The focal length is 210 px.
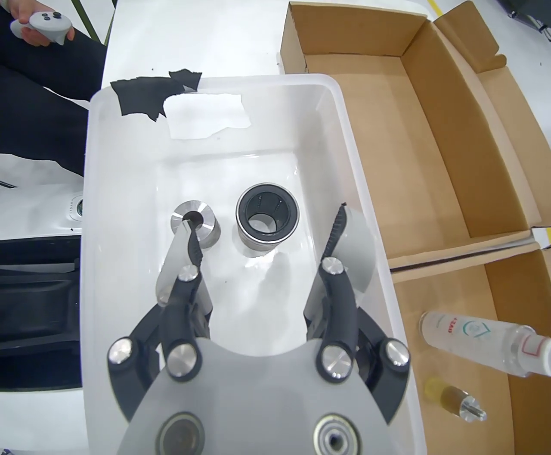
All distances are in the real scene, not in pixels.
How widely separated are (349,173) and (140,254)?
20.9 cm

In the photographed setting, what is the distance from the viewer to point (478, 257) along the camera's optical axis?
17.5cm

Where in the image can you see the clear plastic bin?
[359,172]

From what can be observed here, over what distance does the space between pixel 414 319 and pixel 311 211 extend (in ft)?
0.555

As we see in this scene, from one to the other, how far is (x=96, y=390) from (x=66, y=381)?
45.9 cm

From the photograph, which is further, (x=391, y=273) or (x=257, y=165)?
(x=257, y=165)

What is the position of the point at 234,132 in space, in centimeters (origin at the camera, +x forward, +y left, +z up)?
(21.4, 3.5, 8.9)

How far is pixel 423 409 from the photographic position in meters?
0.197

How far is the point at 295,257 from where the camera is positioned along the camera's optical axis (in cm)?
22.8

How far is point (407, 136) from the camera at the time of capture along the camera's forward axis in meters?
0.280

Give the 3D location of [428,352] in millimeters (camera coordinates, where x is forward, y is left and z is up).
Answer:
(212, -180, -149)

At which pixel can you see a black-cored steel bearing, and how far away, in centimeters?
(263, 244), 17.0 centimeters

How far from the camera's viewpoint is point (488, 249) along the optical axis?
0.180m

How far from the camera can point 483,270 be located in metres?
0.241

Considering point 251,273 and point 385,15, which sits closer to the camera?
point 251,273

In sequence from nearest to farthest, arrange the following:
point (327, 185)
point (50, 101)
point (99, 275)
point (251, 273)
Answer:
point (99, 275) < point (327, 185) < point (251, 273) < point (50, 101)

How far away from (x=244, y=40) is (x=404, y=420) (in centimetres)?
45.5

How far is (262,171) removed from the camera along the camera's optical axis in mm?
249

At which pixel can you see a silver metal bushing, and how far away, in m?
(208, 224), 0.177 m

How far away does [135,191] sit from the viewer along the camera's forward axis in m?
0.211
